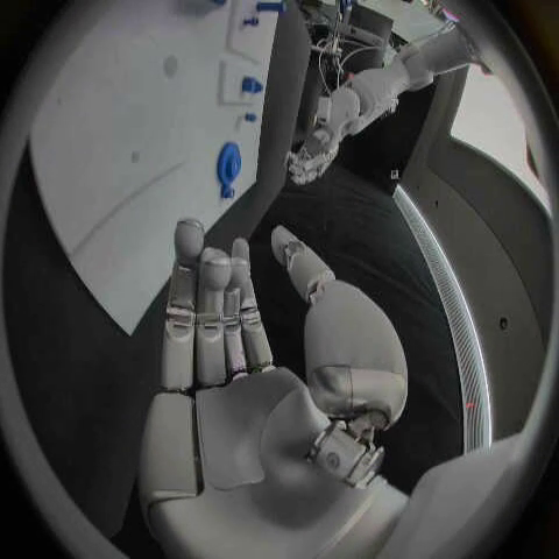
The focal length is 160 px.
The extra depth of pixel 354,128 over pixel 172,196 is 152 millimeters.
Pixel 203,205 is more remote from the camera than pixel 186,125 by 87 millimeters.
As far as I can tell, pixel 232,118 is 191 millimeters from the camera.
Pixel 177,151 is at a depth of 130 millimeters.
Measured in 3D, the distance from pixel 247,157 to pixel 186,125 is 183 millimeters.
